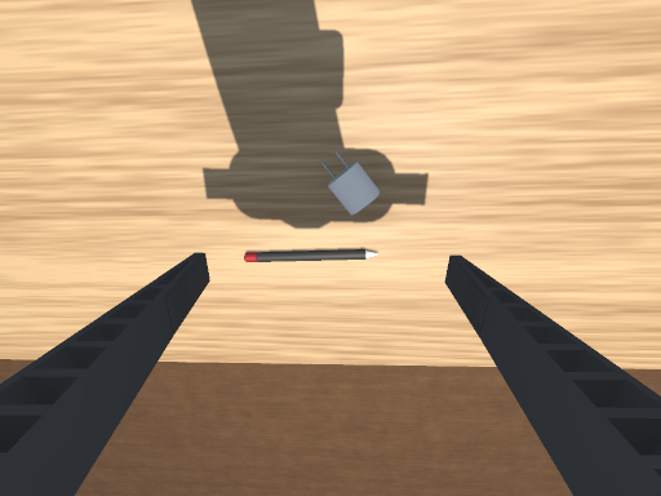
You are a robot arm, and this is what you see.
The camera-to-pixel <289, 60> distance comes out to 226 millimetres.
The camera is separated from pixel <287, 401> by 1175 millimetres.
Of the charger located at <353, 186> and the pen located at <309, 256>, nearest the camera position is the charger.
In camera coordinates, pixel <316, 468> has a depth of 1301 millimetres.
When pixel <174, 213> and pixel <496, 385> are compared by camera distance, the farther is pixel <496, 385>.
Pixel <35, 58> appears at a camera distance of 236 millimetres.
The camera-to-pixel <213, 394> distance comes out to 1185 millimetres.
